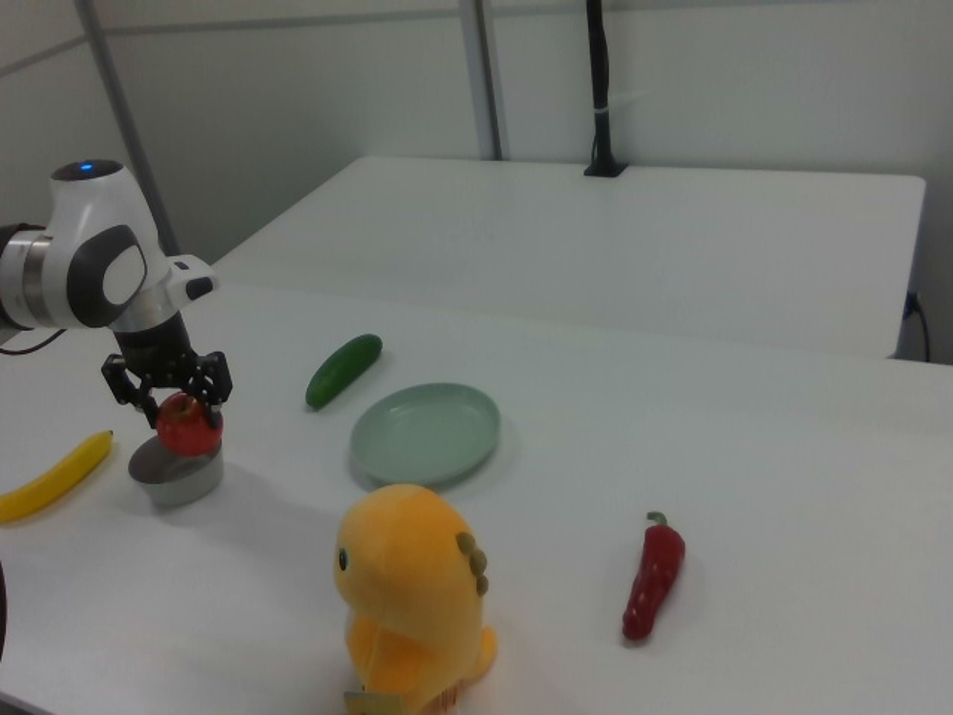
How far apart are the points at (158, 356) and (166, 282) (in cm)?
9.0
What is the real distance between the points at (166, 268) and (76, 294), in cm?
15.0
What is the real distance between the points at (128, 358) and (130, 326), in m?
0.057
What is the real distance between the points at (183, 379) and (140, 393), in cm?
6.1
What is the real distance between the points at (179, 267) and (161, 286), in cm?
4.9
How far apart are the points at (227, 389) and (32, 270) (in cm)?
29.7
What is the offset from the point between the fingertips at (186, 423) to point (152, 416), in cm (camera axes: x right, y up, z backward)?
-3.9, 1.0, 1.2
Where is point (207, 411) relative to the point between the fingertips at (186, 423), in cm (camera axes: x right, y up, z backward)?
3.5, 1.7, 3.0
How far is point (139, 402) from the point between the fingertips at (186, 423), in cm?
6.4
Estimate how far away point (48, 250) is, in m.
0.851
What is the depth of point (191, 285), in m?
1.013
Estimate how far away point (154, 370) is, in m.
1.063
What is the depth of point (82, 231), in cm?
86.6
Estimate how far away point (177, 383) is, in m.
1.067
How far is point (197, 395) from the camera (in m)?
1.083
